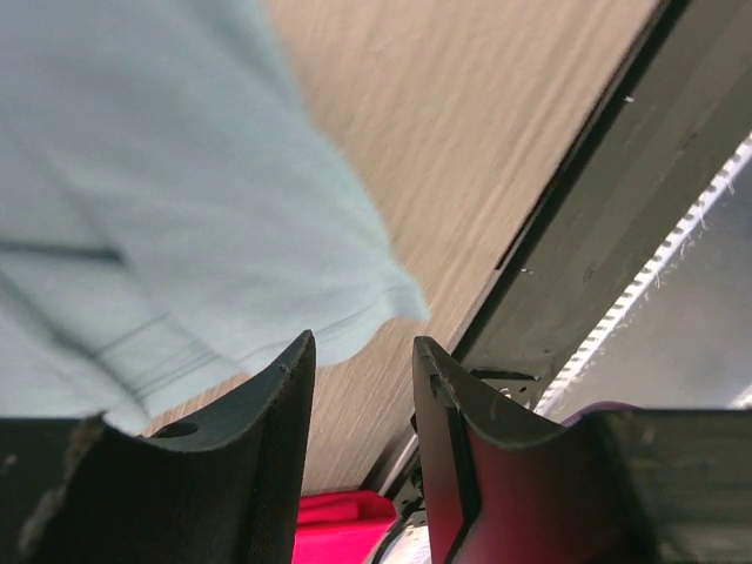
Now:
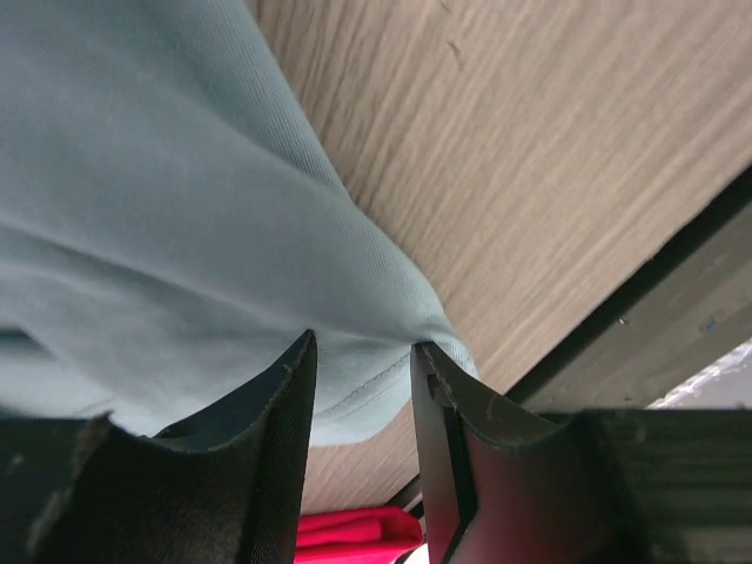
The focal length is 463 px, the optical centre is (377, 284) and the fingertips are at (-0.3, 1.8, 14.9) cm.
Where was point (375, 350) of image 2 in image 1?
[341, 297]
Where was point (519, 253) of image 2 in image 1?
[438, 203]
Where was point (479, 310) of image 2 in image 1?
[418, 254]
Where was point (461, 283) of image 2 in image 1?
[402, 226]
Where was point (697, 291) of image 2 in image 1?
[571, 242]
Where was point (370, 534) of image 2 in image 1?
[348, 514]
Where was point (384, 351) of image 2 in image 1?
[350, 299]
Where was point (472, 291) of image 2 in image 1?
[411, 235]
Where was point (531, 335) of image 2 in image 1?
[458, 282]
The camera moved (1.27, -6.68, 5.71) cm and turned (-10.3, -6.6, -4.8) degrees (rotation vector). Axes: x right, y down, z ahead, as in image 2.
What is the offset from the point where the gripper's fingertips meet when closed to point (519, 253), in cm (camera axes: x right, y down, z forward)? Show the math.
In image 1: (438, 203)
Lens distortion: small
With the camera's turn undone = (438, 203) rotated by (10.3, 6.6, 4.8) degrees = (509, 119)
Shift in y = 119 - 253 = -134 px
Pixels from centre = 119 - 284 = -165 px
Depth = (focal length * move down - pixels from centre * move ahead) / shift = (463 * (-6.68) - (-165) * 5.71) / (-134) = (-3092.84 - (-942.15)) / (-134) = -2150.69 / (-134) = 16.0 cm
Right of the camera = (x - centre x) * depth / focal length = (519 - 377) * 16.0 / 463 = 4.9 cm
Down from the camera = (y - centre y) * depth / focal length = (253 - 284) * 16.0 / 463 = -1.1 cm
From the fingertips = (right, down, depth) - fingertips = (4.9, -1.1, 16.0) - (-0.3, 1.8, 14.9) = (5.2, -2.9, 1.1) cm
Between the fingers? no
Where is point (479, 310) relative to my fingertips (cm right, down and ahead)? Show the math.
In image 1: (418, 254)
Lens distortion: small
With the camera's turn undone = (418, 254) rotated by (10.3, 6.6, 4.8) degrees = (481, 173)
Shift in y = 173 - 310 = -137 px
Pixels from centre = 173 - 284 = -111 px
Depth = (focal length * move down - pixels from centre * move ahead) / shift = (463 * (-6.68) - (-111) * 5.71) / (-137) = (-3092.84 - (-633.81)) / (-137) = -2459.03 / (-137) = 17.9 cm
Right of the camera = (x - centre x) * depth / focal length = (479 - 377) * 17.9 / 463 = 3.9 cm
Down from the camera = (y - centre y) * depth / focal length = (310 - 284) * 17.9 / 463 = 1.0 cm
From the fingertips = (right, down, depth) - fingertips = (3.9, 1.0, 17.9) - (-0.3, 1.8, 14.9) = (4.2, -0.8, 3.0) cm
Between the fingers? no
